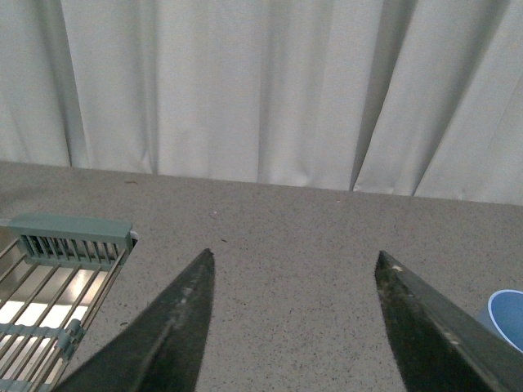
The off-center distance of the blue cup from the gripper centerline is 22.4 cm to the right.
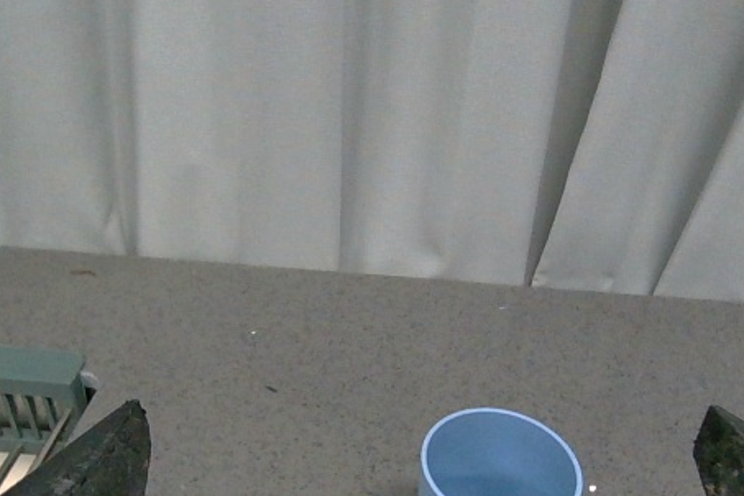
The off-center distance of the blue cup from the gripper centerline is 7.4 cm to the right.
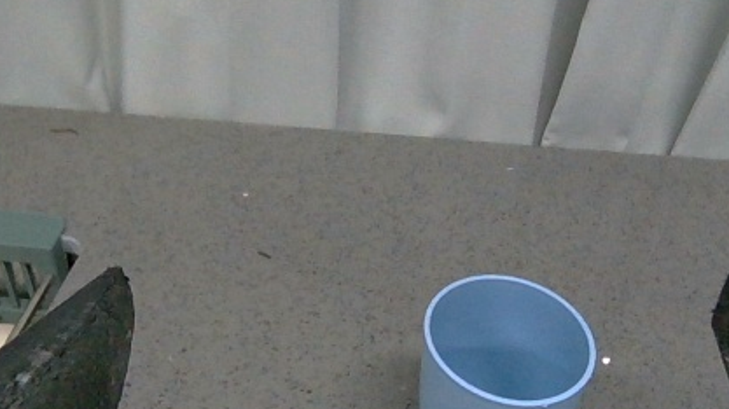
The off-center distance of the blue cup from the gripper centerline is 7.5 cm to the right.
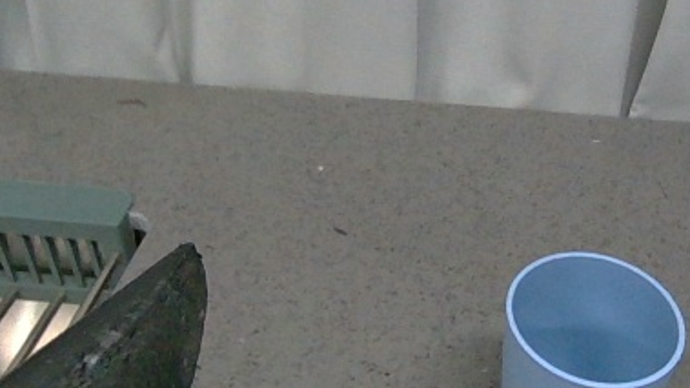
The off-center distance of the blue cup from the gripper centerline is 7.4 cm to the right.
